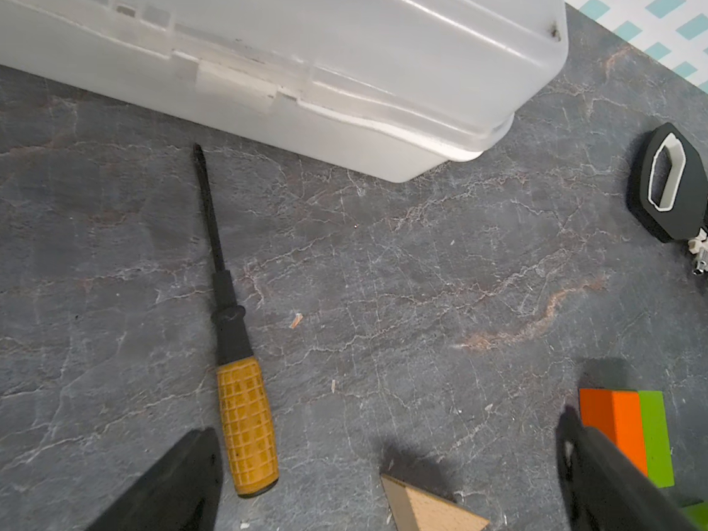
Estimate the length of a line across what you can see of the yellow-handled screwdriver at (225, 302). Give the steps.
Actual size: about 16.2 cm
Edges: (199, 146), (259, 493)
Apparent size = sqrt((259 - 199)^2 + (493 - 146)^2) = 352 px
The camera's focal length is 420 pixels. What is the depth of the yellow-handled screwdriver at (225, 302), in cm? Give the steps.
Depth = focal length * actual size / apparent size = 420 * 16.2 / 352 = 19.3 cm
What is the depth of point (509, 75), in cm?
17.7
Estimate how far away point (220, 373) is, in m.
0.20
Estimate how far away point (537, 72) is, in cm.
17.6
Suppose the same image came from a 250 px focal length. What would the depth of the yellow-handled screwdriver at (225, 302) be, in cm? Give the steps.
Depth = focal length * actual size / apparent size = 250 * 16.2 / 352 = 11.5 cm
